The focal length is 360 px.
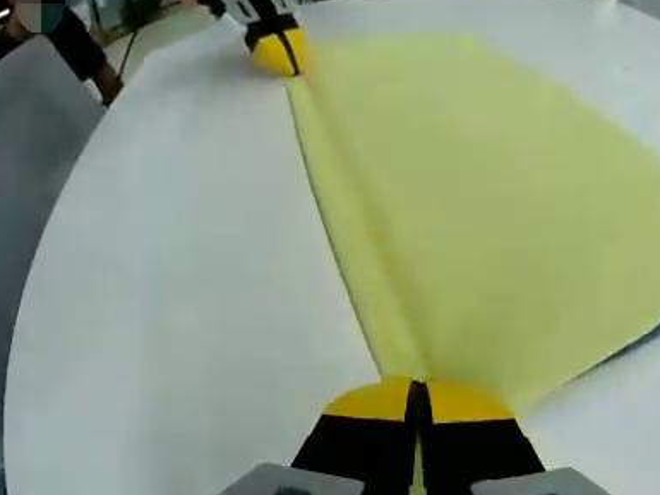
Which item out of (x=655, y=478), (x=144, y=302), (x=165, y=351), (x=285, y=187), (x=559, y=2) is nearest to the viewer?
(x=655, y=478)

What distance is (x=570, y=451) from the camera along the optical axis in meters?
0.09

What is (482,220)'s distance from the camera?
16.2cm

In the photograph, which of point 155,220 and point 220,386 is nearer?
point 220,386

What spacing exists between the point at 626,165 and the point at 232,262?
9.39 inches

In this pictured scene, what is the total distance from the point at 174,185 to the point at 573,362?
24.8 cm

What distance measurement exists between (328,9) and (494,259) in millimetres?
574

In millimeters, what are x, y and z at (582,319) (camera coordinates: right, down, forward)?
(97, 31, 117)

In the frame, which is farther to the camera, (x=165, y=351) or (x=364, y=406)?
(x=165, y=351)

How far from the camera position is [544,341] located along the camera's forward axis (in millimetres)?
116

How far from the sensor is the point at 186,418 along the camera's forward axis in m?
0.13

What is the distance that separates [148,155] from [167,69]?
0.27 meters

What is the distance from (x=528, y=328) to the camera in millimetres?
121

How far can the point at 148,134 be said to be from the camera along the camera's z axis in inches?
11.88

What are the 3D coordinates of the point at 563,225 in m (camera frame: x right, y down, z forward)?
(0.111, -0.009, 0.149)

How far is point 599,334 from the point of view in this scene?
0.361ft

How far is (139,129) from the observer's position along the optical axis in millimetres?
317

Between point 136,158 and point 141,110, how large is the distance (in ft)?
0.40

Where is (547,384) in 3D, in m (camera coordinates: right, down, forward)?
(0.073, 0.051, 0.105)

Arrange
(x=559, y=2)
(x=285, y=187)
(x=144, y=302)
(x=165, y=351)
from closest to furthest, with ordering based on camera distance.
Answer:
(x=165, y=351) < (x=144, y=302) < (x=285, y=187) < (x=559, y=2)

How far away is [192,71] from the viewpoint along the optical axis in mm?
409

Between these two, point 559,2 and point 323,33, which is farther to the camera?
point 559,2

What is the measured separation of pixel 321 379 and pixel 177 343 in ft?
0.23
